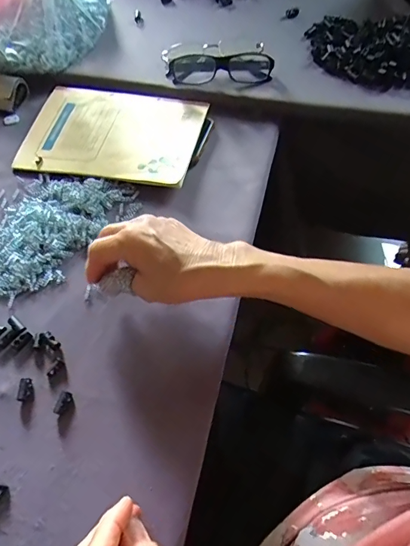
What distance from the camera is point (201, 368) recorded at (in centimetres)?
34.7

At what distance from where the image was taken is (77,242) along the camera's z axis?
1.376ft

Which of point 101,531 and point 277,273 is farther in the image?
point 277,273

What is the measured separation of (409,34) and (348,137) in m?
0.166

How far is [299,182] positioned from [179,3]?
34.7 cm

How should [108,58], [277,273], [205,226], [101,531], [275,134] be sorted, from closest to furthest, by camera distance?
1. [101,531]
2. [277,273]
3. [205,226]
4. [275,134]
5. [108,58]

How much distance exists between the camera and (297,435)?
1.586 feet

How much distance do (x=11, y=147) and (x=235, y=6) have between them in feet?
1.353

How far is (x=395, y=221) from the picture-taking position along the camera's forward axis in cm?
64.3

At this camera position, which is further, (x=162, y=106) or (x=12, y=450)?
(x=162, y=106)

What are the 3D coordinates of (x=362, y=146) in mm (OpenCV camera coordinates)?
(203, -164, 531)

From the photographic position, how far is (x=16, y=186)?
18.56 inches

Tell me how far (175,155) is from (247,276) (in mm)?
222

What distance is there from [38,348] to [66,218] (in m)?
0.141

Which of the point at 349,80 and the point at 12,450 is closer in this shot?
the point at 12,450

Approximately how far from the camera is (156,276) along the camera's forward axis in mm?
317

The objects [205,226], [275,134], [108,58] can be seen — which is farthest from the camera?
[108,58]

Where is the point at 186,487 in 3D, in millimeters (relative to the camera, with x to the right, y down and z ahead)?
(-13, 158, 303)

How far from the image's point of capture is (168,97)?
0.533 meters

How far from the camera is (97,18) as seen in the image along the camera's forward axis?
58.6 cm

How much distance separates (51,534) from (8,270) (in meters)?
0.232

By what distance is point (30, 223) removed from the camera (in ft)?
1.391

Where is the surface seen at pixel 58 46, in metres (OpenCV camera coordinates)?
(-0.198, -0.308, 0.560)
